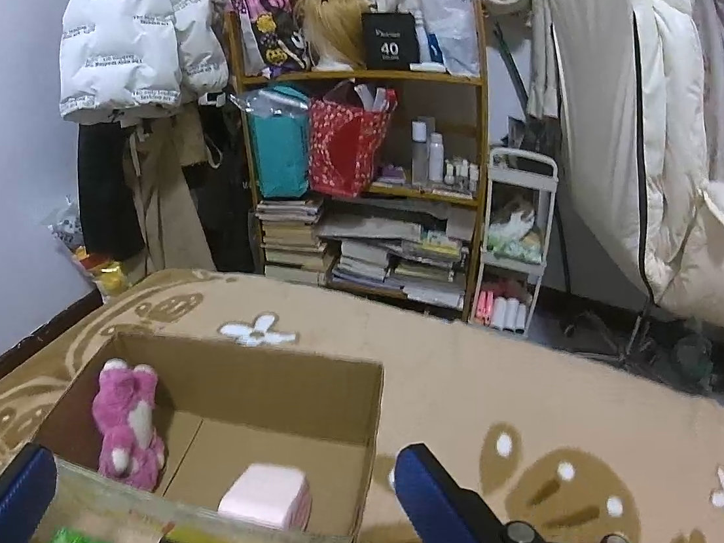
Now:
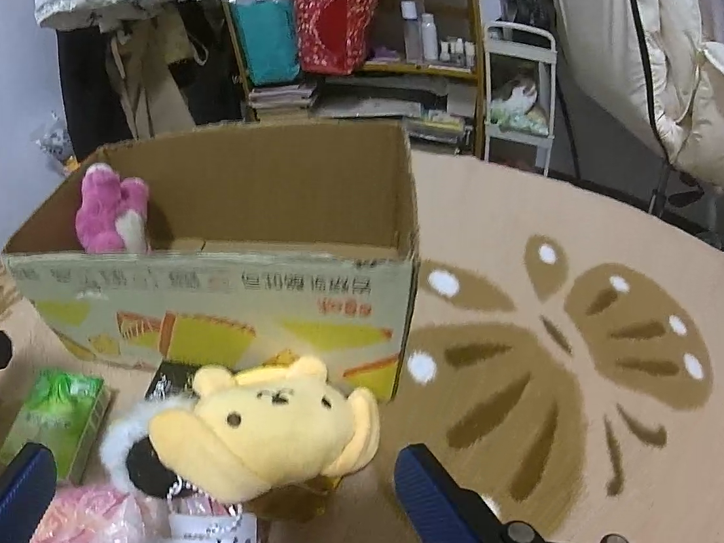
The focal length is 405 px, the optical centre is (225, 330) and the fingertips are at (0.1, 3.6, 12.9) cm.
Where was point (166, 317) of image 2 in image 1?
[168, 523]
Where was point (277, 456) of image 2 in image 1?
out of view
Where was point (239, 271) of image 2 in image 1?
[227, 516]
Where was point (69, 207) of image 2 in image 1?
[87, 394]
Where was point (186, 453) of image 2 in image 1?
out of view
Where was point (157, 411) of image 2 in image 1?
out of view
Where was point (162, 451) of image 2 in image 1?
out of view
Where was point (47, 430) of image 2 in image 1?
out of view
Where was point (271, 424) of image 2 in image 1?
out of view
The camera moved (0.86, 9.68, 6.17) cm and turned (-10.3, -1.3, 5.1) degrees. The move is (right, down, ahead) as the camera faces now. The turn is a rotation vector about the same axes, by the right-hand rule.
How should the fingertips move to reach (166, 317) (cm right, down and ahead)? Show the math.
Match in image 1: (168, 523)
Lens distortion: too large to triangulate
Depth: about 22.1 cm
Right of the camera = (x - centre x) * depth / focal length = (166 - 225) * 22.1 / 405 = -3.2 cm
Down from the camera = (y - centre y) * depth / focal length = (317 - 330) * 22.1 / 405 = -0.7 cm
From the fingertips = (right, down, depth) - fingertips = (-3.2, -0.7, 22.1) - (0.1, 3.6, 12.9) = (-3.3, -4.3, 9.2) cm
Would closing now pinch that exact spot? no
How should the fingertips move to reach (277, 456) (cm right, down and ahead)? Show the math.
Match in image 1: out of view, so can't triangulate
Depth: about 16.9 cm
Right of the camera: about 2.3 cm
Down from the camera: about 5.5 cm
From the fingertips = (right, down, depth) - fingertips = (2.3, 5.5, 16.9) - (0.1, 3.6, 12.9) = (2.2, 1.9, 4.0) cm
Would closing now pinch that exact spot? no
